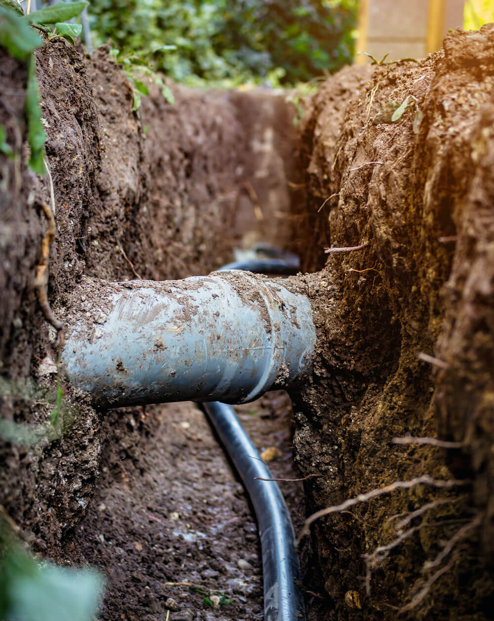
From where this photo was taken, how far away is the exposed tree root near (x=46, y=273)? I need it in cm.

60.3

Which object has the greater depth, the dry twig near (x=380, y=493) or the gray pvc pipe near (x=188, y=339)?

gray pvc pipe

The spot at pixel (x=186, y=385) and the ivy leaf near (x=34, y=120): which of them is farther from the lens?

spot at pixel (x=186, y=385)

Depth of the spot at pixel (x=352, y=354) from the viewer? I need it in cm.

76.5

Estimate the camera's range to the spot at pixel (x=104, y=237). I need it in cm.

87.5

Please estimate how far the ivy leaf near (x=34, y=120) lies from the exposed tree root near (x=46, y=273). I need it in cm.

13.3

